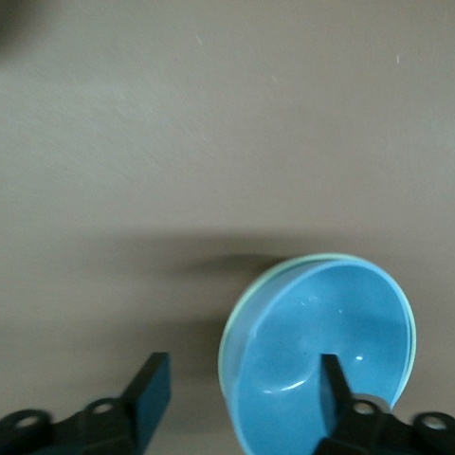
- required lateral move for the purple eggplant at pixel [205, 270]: not in view
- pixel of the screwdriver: not in frame
